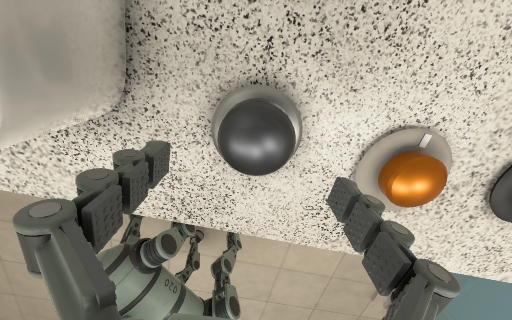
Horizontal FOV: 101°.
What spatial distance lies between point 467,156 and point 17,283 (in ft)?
8.890

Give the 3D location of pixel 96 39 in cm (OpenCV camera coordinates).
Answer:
(-12.4, -9.3, 16.3)

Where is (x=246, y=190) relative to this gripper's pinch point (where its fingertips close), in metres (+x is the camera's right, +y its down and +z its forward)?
(-0.011, 0.029, 0.121)

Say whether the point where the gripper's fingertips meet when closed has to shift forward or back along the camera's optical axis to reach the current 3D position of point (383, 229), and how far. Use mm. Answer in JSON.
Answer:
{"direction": "back", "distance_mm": 45}

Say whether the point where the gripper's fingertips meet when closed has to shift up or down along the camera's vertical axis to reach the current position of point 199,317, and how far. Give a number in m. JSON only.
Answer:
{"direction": "down", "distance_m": 0.022}

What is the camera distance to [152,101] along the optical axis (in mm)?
226

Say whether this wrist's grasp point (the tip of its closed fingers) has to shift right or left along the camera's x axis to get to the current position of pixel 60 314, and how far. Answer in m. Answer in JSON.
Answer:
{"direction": "left", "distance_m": 0.046}

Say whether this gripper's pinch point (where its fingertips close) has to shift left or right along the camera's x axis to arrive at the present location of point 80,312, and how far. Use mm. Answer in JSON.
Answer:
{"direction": "left", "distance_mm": 41}

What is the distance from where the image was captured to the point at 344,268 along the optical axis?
5.037 ft

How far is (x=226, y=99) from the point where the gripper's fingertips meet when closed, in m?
0.101

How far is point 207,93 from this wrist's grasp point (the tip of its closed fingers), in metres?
0.118

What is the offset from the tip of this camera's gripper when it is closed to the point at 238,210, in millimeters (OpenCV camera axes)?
(-22, 58, 134)

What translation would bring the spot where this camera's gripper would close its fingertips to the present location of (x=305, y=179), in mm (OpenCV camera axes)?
(63, 14, 113)

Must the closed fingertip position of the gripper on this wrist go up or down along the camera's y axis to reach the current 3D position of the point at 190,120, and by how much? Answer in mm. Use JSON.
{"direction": "up", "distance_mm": 54}

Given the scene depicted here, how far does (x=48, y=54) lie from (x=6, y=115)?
0.142ft

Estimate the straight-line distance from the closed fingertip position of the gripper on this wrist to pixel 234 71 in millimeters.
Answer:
119

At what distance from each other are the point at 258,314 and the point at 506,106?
207.4 cm

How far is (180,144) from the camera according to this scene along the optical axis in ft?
0.805

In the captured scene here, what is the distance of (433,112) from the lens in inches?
8.93

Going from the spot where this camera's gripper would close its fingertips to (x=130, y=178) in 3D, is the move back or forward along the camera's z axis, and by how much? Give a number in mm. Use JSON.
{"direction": "back", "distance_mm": 53}
